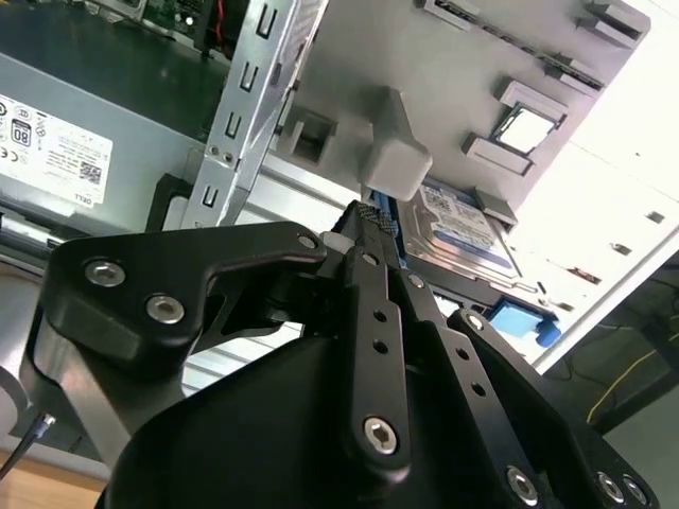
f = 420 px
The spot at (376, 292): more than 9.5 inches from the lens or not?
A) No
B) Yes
A

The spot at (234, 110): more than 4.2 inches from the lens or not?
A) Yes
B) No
A

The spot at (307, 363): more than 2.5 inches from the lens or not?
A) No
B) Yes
B

